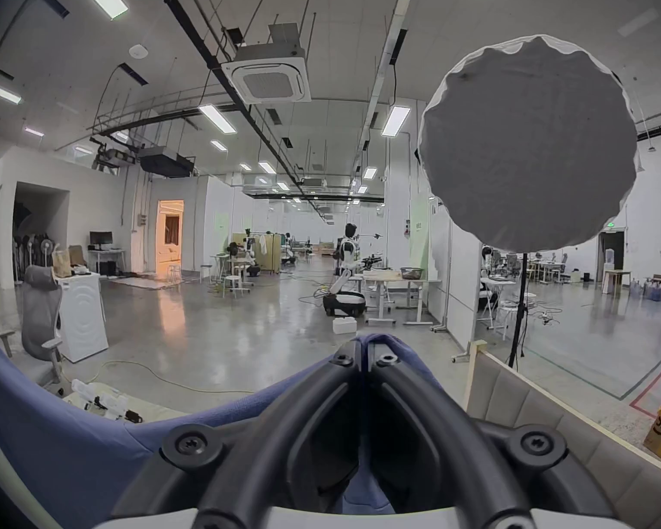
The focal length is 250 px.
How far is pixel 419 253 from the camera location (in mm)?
3749

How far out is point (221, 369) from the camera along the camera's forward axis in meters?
2.251

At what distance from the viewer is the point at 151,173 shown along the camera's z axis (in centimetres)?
626.8

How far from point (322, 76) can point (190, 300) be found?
585.8 cm

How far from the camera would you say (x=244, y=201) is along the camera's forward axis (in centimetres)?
736.2

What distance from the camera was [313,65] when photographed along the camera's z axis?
437.8 cm

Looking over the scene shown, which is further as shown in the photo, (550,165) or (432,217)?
(432,217)

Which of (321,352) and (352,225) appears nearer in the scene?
(321,352)

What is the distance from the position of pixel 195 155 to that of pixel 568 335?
9.942 metres

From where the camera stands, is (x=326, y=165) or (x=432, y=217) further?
(x=326, y=165)

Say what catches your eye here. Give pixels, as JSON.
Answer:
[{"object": "beige padded panel", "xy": [576, 440]}, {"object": "shirt", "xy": [61, 440]}]

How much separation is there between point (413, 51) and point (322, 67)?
2107mm

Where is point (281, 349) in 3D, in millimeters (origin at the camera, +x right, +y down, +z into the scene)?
(-615, 1037, 2880)

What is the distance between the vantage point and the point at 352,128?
6.864 metres

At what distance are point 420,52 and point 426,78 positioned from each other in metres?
0.903

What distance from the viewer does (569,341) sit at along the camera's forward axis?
227.5 cm

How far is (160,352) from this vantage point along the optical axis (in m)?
2.345

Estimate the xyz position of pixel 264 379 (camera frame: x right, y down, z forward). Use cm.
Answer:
(-65.4, 109.7, 217.6)
